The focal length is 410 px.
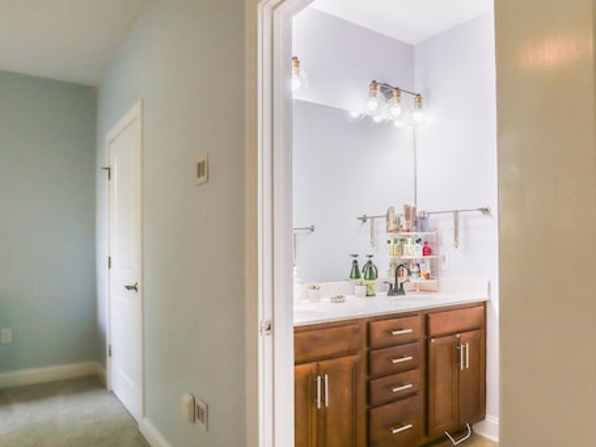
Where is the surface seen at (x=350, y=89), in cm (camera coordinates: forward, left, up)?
(284, -34, 90)

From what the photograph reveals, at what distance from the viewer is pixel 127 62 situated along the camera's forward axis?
9.04 ft

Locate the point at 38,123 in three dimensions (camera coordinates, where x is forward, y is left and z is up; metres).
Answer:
(3.33, 2.22, 0.85)

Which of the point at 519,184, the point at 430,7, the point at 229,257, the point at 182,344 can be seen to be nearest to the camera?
the point at 519,184

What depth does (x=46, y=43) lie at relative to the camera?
2.79 meters

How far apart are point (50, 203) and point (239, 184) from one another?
2681mm

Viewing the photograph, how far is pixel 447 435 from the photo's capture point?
241cm

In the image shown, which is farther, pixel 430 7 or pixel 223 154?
pixel 430 7

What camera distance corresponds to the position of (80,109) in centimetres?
353

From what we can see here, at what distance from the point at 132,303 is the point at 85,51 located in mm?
1906

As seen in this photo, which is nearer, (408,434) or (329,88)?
(408,434)

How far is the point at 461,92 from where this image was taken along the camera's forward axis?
9.46ft

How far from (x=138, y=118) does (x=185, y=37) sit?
77 centimetres

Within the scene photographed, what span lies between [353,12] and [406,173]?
3.80 feet

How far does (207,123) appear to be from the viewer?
1.73 metres

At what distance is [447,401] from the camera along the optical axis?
91.3 inches

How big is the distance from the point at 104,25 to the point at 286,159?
2008 mm

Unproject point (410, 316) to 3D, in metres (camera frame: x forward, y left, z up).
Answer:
(2.15, -0.57, -0.48)

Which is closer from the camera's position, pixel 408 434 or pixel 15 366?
pixel 408 434

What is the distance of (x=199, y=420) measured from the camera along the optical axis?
5.74 feet

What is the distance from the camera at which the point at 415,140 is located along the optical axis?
3.14 metres

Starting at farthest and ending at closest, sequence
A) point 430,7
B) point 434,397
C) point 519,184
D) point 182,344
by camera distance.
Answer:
point 430,7 → point 434,397 → point 182,344 → point 519,184

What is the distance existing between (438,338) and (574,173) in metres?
1.96
